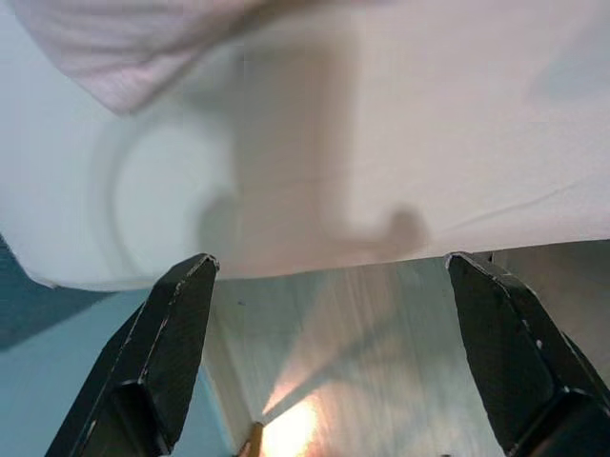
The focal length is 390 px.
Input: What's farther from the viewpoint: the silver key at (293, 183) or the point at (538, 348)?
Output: Can't see any silver key
Input: Give the pixel coordinates of a light wooden floor.
Output: (353, 372)
Input: Is the point at (393, 432) farther from the camera than the point at (181, 267), or is it the other way around?
Output: The point at (393, 432)
Input: At which pixel can you see the bed, and how far away, in cm?
Output: (400, 143), 18 cm
